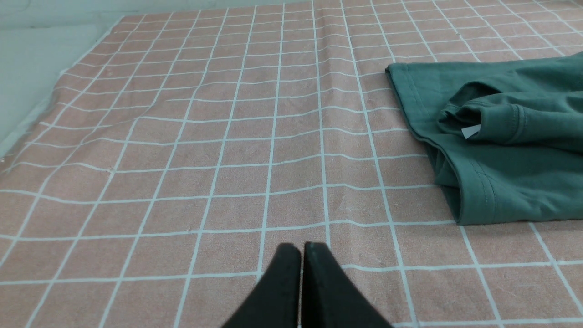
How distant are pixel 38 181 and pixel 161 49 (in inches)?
11.97

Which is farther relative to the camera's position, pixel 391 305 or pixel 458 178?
pixel 458 178

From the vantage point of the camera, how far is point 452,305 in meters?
0.246

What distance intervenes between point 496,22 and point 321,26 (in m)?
0.245

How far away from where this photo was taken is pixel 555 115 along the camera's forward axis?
11.67 inches

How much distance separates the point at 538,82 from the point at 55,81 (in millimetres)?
581

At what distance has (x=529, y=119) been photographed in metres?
0.297

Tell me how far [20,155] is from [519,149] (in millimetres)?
433

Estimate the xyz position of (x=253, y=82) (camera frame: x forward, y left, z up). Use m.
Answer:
(0.492, 0.047, 0.104)

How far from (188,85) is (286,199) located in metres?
0.243

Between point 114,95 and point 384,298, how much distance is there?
39.9cm

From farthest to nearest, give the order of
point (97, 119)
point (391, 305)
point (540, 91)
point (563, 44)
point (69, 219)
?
point (563, 44)
point (97, 119)
point (540, 91)
point (69, 219)
point (391, 305)

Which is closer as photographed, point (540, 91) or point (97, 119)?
point (540, 91)

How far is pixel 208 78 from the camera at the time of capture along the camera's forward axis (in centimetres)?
50.8

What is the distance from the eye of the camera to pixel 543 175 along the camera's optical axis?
0.982ft

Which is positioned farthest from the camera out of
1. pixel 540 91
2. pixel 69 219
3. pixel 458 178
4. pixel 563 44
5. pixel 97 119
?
pixel 563 44

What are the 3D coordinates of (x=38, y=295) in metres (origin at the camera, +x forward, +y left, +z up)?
(0.273, 0.169, -0.084)

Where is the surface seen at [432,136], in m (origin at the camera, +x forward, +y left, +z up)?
(0.343, -0.116, 0.027)

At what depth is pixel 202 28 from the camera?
64.9cm

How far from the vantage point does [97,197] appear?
347mm

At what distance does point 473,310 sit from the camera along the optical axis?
0.242 m

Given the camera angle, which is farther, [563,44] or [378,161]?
[563,44]

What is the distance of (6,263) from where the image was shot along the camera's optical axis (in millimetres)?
296
